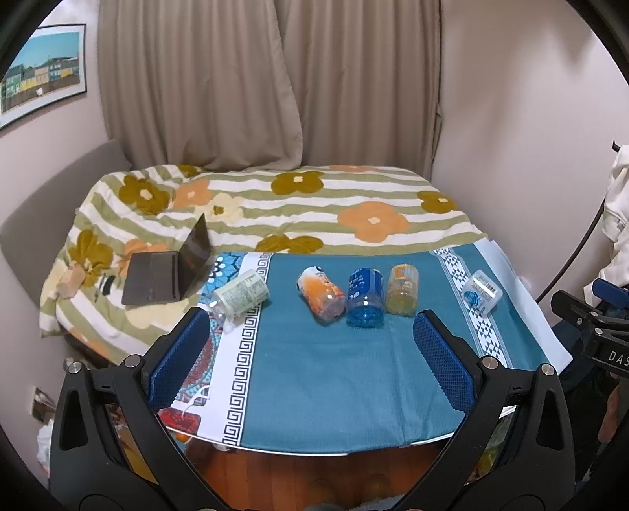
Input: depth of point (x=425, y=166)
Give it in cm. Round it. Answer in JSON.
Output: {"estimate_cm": 147}
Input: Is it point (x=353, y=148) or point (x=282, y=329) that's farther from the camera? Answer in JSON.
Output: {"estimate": "point (x=353, y=148)"}
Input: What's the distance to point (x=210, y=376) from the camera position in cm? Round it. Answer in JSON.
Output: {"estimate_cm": 32}
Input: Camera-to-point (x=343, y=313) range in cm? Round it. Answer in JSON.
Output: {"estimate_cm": 42}
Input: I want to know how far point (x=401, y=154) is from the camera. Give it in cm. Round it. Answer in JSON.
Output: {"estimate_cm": 153}
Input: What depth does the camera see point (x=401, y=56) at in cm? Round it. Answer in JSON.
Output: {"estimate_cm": 111}
